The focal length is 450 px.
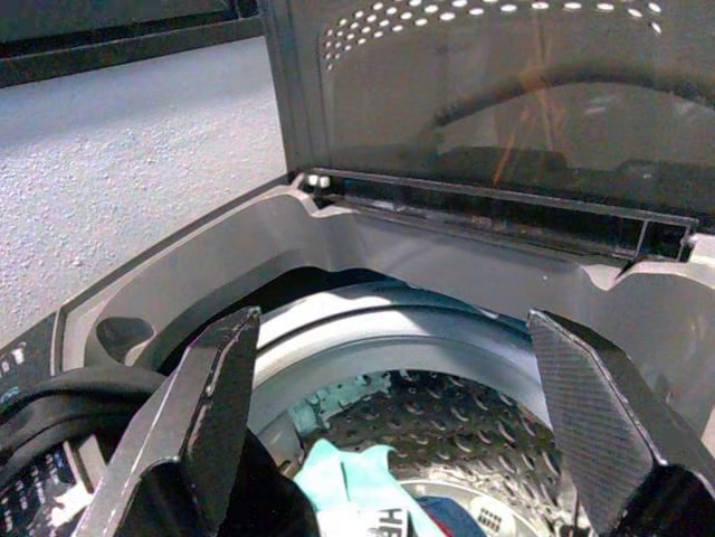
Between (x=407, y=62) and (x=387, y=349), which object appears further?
(x=387, y=349)

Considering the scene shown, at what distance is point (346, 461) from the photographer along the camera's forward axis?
0.503 meters

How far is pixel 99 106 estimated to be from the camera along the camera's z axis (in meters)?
0.523

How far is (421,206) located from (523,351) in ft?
0.509

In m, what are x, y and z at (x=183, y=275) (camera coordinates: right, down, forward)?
(-0.172, 0.012, 0.448)

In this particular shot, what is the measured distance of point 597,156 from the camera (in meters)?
0.279

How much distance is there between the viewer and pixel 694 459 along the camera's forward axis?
0.065 metres

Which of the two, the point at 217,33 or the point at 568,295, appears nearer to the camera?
the point at 568,295

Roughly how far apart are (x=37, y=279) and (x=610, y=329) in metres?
0.569

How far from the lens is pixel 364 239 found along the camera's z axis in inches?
17.04

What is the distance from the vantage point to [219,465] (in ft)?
0.258

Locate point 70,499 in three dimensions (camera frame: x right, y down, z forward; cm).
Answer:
(-13.9, 11.4, 22.0)

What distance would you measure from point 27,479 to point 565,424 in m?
0.261

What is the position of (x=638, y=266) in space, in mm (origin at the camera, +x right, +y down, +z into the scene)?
(162, 2, 260)

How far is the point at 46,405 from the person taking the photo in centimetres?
25.4

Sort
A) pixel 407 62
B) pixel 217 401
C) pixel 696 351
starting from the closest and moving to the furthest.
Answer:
pixel 217 401, pixel 696 351, pixel 407 62

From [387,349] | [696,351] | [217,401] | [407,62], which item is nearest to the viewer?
[217,401]

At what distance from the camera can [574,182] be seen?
0.298 m

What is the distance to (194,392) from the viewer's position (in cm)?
7.7

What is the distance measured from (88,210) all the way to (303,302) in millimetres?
284

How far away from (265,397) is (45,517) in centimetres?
29.2

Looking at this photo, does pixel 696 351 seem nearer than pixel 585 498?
No

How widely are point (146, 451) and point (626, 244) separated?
0.295 meters
